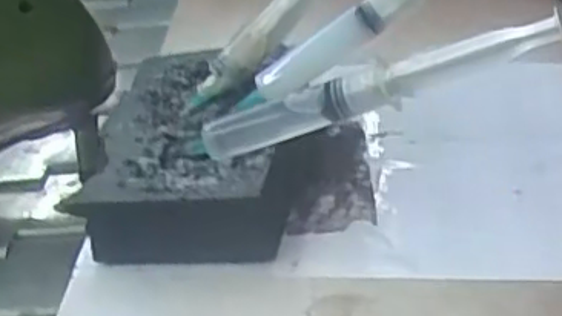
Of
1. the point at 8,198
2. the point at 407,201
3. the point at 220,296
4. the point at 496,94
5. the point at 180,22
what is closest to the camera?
the point at 220,296

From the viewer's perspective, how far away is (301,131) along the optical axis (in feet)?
1.133

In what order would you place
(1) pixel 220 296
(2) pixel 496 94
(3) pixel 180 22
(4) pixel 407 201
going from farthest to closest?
(3) pixel 180 22 > (2) pixel 496 94 > (4) pixel 407 201 > (1) pixel 220 296

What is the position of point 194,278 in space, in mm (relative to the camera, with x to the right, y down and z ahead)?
(-34, 48, 348)

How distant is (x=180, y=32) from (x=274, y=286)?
0.981 ft

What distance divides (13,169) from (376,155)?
0.811 ft

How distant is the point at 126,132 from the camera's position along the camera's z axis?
0.380 meters

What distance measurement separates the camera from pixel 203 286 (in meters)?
0.344

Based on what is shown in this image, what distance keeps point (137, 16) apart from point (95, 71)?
246 millimetres

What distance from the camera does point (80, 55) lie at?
47.1cm

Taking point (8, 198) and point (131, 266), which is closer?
point (131, 266)

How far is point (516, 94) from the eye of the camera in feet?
1.387

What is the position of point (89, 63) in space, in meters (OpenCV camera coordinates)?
(-0.104, -0.051, 0.474)

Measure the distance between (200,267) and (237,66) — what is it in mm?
97

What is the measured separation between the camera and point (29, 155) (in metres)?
0.544

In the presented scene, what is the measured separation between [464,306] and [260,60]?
151 mm

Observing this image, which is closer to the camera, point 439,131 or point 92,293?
point 92,293

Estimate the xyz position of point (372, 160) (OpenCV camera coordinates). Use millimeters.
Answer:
(43, 1, 404)

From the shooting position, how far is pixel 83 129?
50.2 cm

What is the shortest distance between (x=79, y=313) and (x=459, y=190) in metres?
0.167

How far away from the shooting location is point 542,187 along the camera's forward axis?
1.227 feet

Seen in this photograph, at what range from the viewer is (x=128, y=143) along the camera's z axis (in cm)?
37.5

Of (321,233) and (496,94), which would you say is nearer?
(321,233)
